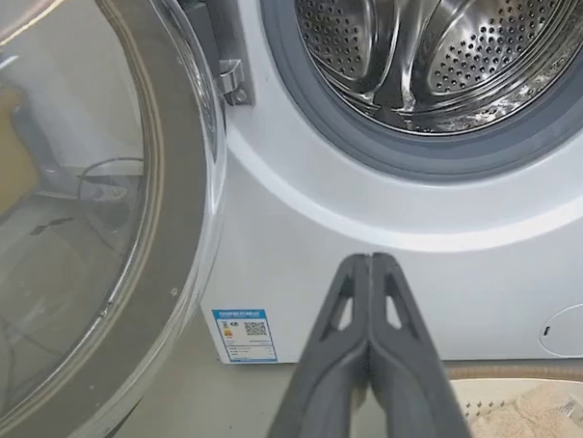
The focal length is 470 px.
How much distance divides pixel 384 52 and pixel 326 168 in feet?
1.23

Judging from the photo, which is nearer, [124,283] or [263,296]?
[124,283]

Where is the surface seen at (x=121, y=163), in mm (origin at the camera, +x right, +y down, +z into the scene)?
(-109, -36, 331)

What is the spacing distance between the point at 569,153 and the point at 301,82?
274mm

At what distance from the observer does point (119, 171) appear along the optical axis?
0.33 m

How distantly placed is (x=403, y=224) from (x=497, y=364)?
27.2cm

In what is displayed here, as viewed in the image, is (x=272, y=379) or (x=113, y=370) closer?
(x=113, y=370)

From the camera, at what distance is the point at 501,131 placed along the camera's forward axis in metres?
0.46

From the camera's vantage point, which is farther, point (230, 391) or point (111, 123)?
point (230, 391)

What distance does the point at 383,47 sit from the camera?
0.76 meters

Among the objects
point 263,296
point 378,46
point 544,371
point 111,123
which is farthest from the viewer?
point 378,46

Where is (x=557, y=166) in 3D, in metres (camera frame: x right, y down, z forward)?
(0.268, -0.055, 0.440)

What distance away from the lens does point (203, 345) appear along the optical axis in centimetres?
74.7

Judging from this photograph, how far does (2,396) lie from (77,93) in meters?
0.18

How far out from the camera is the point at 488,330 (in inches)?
22.33

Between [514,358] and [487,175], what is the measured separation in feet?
0.95

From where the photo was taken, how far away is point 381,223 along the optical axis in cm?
51.3

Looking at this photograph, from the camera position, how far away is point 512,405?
0.45 meters

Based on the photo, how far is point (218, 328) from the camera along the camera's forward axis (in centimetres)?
62.8

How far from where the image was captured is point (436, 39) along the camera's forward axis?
735 millimetres

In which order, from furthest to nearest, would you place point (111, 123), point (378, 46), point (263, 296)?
point (378, 46)
point (263, 296)
point (111, 123)

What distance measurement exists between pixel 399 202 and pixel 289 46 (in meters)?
0.19

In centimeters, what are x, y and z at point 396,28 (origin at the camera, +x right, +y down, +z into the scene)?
(16.5, -30.4, 73.9)
